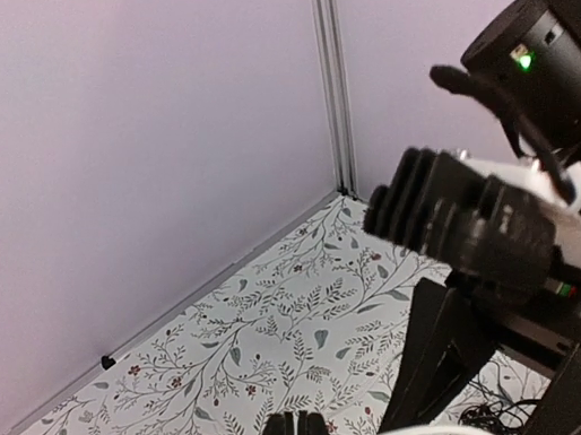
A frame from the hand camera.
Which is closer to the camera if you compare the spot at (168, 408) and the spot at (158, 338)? spot at (168, 408)
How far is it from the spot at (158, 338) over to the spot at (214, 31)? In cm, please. 45.5
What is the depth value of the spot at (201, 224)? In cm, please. 59.5
